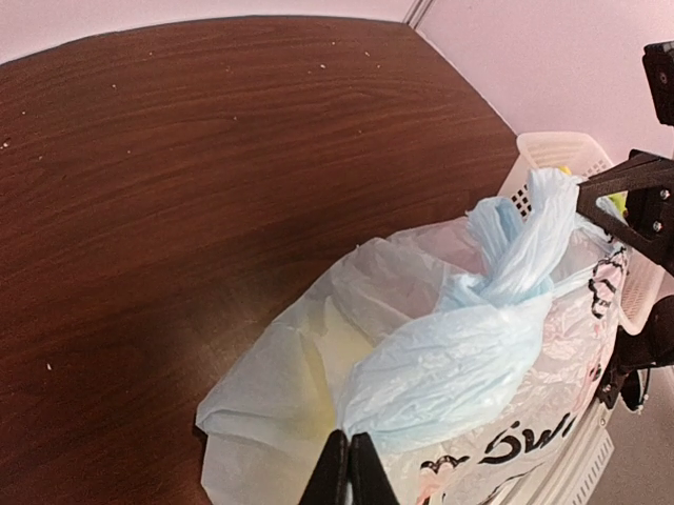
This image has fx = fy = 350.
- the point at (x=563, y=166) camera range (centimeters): 47.8
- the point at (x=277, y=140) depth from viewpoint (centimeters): 35.4
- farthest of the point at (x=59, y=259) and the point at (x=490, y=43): point at (x=490, y=43)
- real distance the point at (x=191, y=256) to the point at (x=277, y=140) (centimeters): 16.1
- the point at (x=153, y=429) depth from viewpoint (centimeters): 20.0
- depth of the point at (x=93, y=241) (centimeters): 23.7
